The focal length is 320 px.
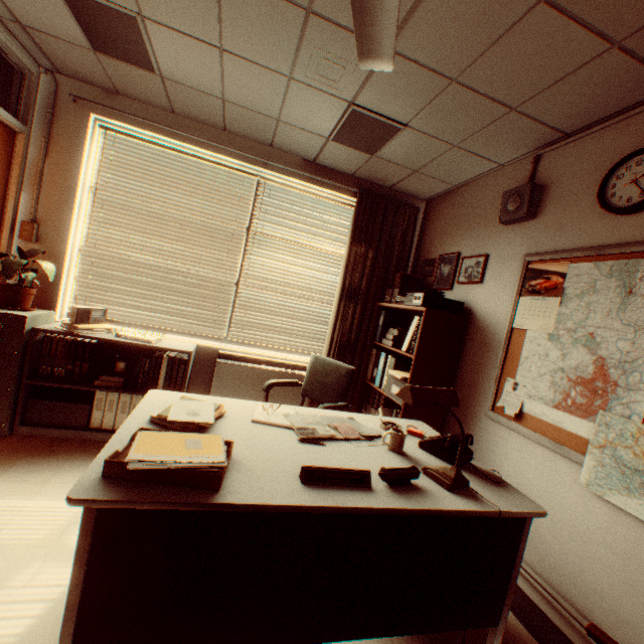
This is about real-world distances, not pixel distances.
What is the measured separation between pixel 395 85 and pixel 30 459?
4.27 metres

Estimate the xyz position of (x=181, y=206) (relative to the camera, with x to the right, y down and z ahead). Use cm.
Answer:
(-167, -137, 384)

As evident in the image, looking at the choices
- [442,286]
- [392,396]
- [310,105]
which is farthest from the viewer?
[442,286]

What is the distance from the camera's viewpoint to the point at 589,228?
2.30 m

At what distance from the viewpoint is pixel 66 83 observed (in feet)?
10.8

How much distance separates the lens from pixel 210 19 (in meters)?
2.18

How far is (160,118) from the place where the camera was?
3555mm

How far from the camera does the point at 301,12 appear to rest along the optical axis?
1979 mm

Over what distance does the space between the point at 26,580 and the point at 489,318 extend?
3724 mm

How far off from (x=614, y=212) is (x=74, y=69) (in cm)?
476

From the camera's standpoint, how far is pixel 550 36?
180 cm

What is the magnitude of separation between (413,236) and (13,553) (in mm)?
4663

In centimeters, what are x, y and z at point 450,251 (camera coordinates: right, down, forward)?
(150, -83, 378)

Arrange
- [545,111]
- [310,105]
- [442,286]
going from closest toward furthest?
[545,111]
[310,105]
[442,286]

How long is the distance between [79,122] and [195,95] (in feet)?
4.39

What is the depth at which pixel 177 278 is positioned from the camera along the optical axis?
12.8 feet

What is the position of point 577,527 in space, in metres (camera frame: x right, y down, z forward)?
(1.60, 1.29, 2.03)

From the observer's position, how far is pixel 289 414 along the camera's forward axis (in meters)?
2.25

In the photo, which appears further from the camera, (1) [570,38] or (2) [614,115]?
(2) [614,115]

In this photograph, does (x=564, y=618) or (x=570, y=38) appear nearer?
(x=570, y=38)

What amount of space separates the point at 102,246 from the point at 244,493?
3.57 metres

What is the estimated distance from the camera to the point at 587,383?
212 cm
